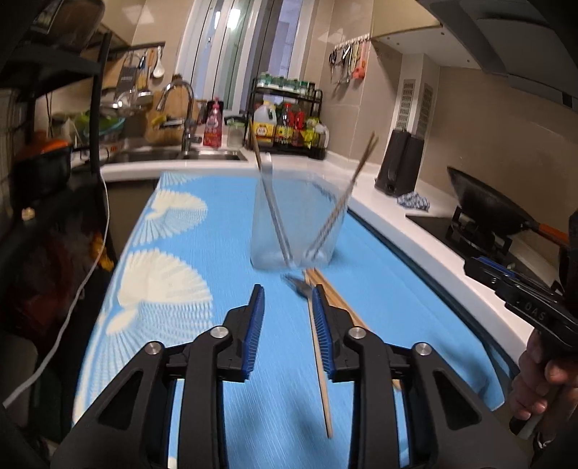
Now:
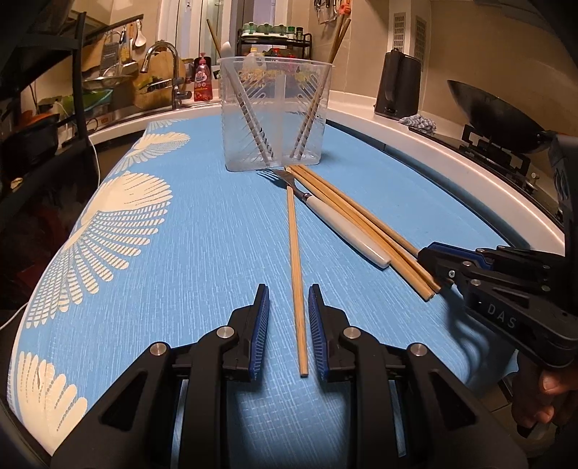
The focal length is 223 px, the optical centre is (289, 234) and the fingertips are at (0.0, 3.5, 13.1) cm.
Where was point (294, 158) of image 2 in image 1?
[309, 258]
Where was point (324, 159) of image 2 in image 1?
[334, 259]
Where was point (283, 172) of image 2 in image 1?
[303, 282]
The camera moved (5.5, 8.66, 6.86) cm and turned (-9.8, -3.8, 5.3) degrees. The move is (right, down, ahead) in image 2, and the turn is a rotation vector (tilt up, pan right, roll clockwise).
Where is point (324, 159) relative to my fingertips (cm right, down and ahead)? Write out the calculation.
Match in image 1: (334, 259)
Lens distortion: too large to triangulate
Depth by eye ≈ 33.7 cm
Right of the camera ≈ 5.6 cm
Down from the camera ≈ -12.0 cm
From the fingertips = (right, down, depth) - fingertips = (5.6, -12.0, 33.7) - (0.0, 3.5, 13.1) = (5.6, -15.5, 20.6) cm
Would the fingertips close on that exact spot? no
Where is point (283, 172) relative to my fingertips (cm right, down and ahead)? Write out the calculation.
Match in image 1: (303, 282)
Lens distortion: small
Without the rotation = (303, 282) rotated by (9.8, 3.8, -5.3) degrees = (320, 241)
Disparity in y = 241 - 172 = 69 px
Pixels from centre = 241 - 234 = 7 px
Depth = (focal length × move down - pixels from centre × move ahead) / disparity = (223 × 8.66 - 7 × 6.86) / 69 = (1931.18 - 48.02) / 69 = 1883.16 / 69 = 27.3 cm
Right of the camera ≈ -0.8 cm
Down from the camera ≈ -7.8 cm
From the fingertips = (right, down, depth) - fingertips = (-0.8, -7.8, 27.3) - (0.0, 3.5, 13.1) = (-0.8, -11.3, 14.2) cm
Would the fingertips close on that exact spot? no
